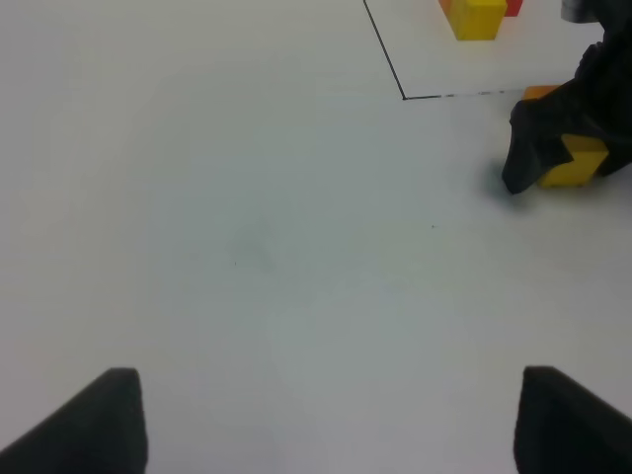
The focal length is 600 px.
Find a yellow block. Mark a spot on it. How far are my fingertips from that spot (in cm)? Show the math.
Where the fingertips would meet: at (337, 386), depth ≈ 12.4 cm
Yellow block: at (475, 19), depth ≈ 58.7 cm
Ahead = object depth − fingertip depth = 58.7 − 12.4 = 46.3 cm
Right of the fingertips ≈ 14.6 cm
Down from the fingertips ≈ -24.5 cm
Total distance = √(ahead² + right² + down²) = √(46.3² + 14.6² + (-24.5)²) = 54.4 cm
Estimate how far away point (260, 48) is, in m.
0.566
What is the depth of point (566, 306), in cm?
41.8
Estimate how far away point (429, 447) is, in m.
0.349
